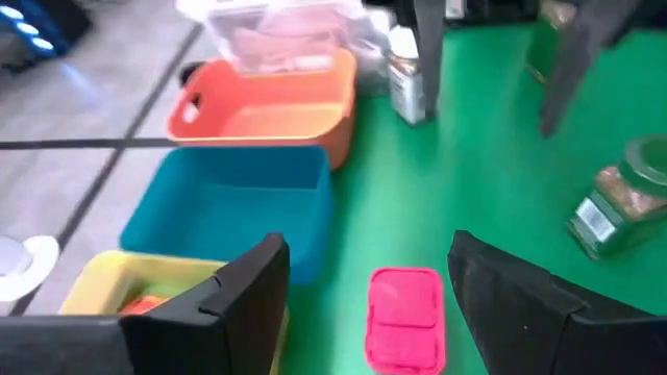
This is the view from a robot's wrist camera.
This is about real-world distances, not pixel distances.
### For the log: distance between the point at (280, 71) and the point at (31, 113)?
2704 mm

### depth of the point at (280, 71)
436 mm

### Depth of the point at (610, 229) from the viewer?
246 mm

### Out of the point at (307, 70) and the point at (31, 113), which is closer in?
the point at (307, 70)

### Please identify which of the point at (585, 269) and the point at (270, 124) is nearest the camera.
the point at (585, 269)

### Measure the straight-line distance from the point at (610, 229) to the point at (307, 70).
349 mm

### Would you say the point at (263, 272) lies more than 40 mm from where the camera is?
yes

